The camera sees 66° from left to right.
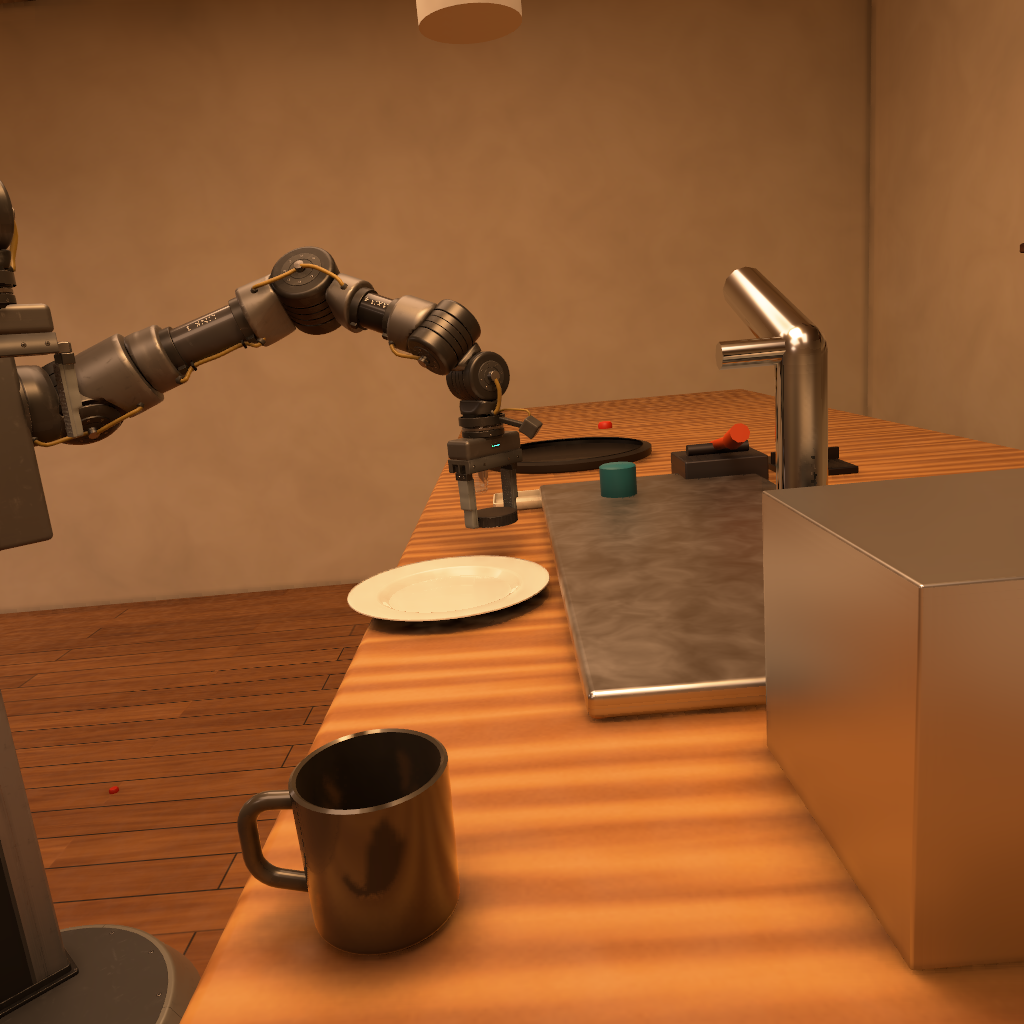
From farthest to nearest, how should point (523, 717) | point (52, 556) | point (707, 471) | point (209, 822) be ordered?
point (52, 556) > point (209, 822) > point (707, 471) > point (523, 717)

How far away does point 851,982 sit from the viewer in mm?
385

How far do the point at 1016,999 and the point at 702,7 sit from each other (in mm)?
4352

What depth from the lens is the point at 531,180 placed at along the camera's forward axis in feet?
12.88

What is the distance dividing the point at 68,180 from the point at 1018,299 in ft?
14.00

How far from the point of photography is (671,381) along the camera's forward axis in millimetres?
4145

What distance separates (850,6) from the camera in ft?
12.36

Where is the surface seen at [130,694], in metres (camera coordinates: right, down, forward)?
(-1.519, 0.727, 3.138)

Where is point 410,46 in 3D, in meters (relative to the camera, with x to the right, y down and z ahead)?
(-0.488, -2.239, 3.790)

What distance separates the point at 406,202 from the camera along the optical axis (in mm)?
3943

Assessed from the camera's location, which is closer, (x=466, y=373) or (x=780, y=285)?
(x=466, y=373)

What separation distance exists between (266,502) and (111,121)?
2004 mm

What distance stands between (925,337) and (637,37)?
1.97 metres

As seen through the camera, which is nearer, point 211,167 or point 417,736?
point 417,736

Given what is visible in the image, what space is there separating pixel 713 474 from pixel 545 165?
2919 millimetres

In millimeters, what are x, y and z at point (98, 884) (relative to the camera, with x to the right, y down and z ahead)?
(-1043, 939, 1987)

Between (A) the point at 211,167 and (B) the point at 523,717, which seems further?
(A) the point at 211,167

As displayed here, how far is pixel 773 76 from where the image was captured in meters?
3.83

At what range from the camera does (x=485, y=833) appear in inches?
20.75

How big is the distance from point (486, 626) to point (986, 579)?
618 mm

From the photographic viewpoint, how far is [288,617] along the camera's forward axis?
12.780 ft

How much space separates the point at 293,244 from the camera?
13.063 ft

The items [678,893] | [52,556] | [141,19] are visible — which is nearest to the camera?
[678,893]
